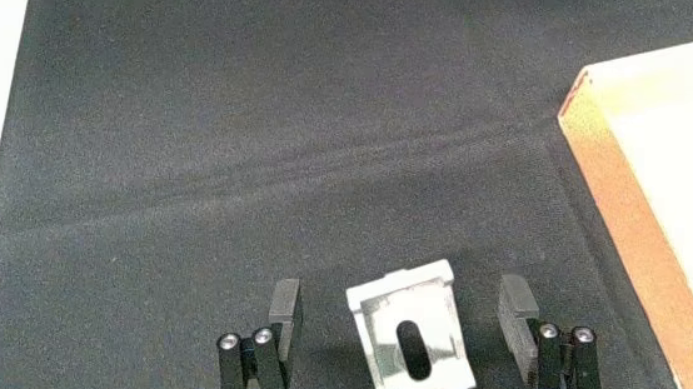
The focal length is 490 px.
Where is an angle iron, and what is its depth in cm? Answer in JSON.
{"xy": [410, 339], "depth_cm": 18.4}
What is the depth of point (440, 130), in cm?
23.1
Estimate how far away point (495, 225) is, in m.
0.21
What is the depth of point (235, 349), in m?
0.13
